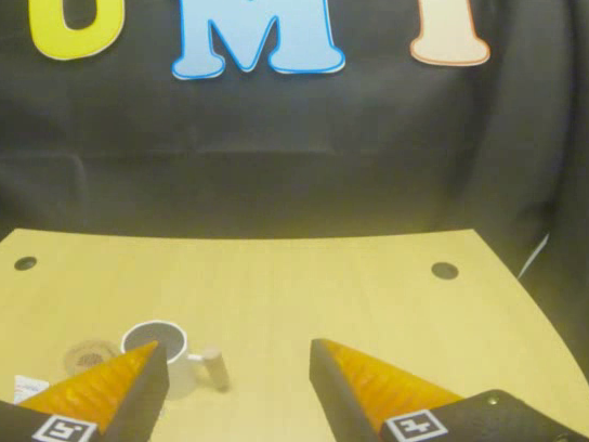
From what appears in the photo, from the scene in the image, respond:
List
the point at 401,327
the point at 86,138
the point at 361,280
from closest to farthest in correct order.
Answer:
1. the point at 401,327
2. the point at 361,280
3. the point at 86,138

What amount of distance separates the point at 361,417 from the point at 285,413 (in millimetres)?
336

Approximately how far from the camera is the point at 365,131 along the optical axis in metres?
0.74

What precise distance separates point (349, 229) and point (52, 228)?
846 millimetres

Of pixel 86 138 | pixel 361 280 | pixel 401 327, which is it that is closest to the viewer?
pixel 401 327

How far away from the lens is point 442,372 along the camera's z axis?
16.33 inches

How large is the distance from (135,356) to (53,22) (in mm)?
990

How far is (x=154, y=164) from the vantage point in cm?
77.6

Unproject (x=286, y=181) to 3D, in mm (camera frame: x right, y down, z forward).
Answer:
(-17, -101, 781)

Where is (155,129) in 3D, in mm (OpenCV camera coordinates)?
(-325, -242, 743)

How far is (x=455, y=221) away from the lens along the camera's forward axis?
0.82 meters

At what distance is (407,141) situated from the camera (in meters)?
0.74

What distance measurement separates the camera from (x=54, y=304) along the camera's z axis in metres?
0.50

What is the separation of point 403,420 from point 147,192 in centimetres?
83.9

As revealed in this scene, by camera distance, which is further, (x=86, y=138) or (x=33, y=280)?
(x=86, y=138)

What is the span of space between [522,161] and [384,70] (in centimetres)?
43.5

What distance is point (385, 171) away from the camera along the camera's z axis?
77.3cm

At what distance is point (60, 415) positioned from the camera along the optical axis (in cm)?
7.1

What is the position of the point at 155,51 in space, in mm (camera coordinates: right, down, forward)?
(-315, -446, 671)

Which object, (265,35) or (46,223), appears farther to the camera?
(46,223)

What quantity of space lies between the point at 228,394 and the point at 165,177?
595 mm

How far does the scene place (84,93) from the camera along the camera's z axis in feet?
2.31
